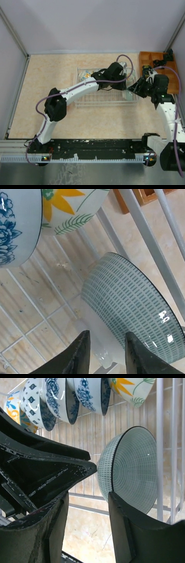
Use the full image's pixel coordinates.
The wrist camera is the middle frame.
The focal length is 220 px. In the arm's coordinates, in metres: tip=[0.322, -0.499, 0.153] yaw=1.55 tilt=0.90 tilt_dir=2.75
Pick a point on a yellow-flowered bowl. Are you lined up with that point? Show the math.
Yellow-flowered bowl: pixel (73, 199)
Going straight down, the gripper lands at: (100, 334)
Gap right in the picture ≈ -0.020 m
Gap up in the picture ≈ 0.094 m
Picture right, in the arm's axes = (cos(yaw), sin(yaw)) = (cos(1.55), sin(1.55)) = (0.021, 1.000)
Picture up, in the arm's axes = (-sin(yaw), cos(yaw)) = (-1.000, 0.021)
Move = gap right × picture right + gap up × picture up = -0.020 × (0.021, 1.000) + 0.094 × (-1.000, 0.021) = (-0.094, -0.018) m
Target = tip + move = (0.322, -0.499) + (-0.094, -0.018) = (0.228, -0.517) m
Distance to move = √((-0.094)² + (-0.018)²) = 0.096 m
Lined up (within 0.02 m)? 0.096 ≥ 0.02, so no
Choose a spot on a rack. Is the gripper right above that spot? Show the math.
Rack: pixel (178, 237)
Going straight down, the gripper lands at: (100, 334)
Gap right in the picture ≈ 0.051 m
Gap up in the picture ≈ 0.069 m
Picture right, in the arm's axes = (cos(yaw), sin(yaw)) = (cos(1.55), sin(1.55)) = (0.021, 1.000)
Picture up, in the arm's axes = (-sin(yaw), cos(yaw)) = (-1.000, 0.021)
Move = gap right × picture right + gap up × picture up = 0.051 × (0.021, 1.000) + 0.069 × (-1.000, 0.021) = (-0.068, 0.052) m
Target = tip + move = (0.322, -0.499) + (-0.068, 0.052) = (0.254, -0.447) m
Distance to move = √((-0.068)² + 0.052²) = 0.086 m
Lined up (within 0.02 m)? 0.086 ≥ 0.02, so no
